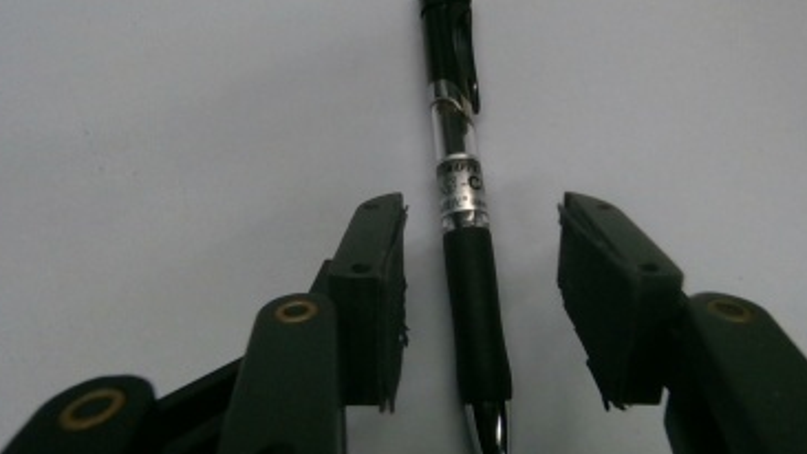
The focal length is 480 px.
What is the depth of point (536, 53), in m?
0.149
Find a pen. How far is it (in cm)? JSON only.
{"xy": [483, 380], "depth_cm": 10.5}
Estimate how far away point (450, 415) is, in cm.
10.8
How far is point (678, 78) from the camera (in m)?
0.147
